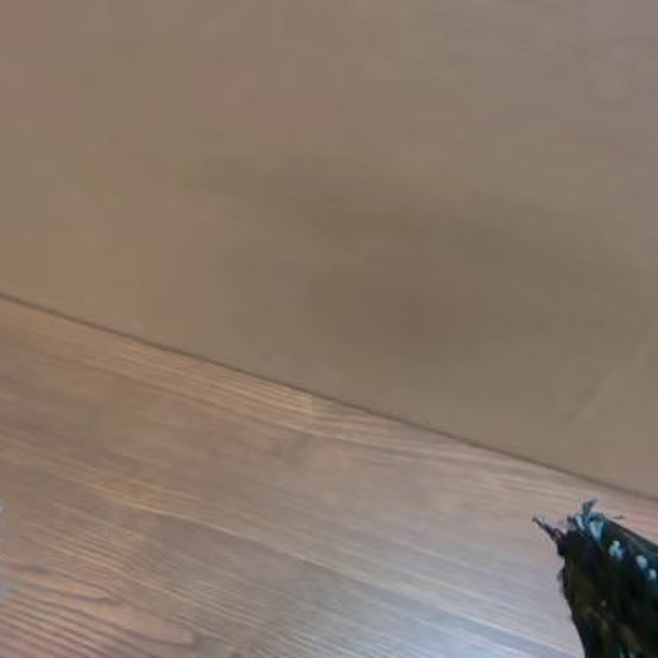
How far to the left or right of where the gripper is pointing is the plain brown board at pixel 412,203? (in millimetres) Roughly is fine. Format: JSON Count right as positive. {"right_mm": 87}
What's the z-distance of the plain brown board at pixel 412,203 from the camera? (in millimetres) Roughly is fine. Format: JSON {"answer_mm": 411}
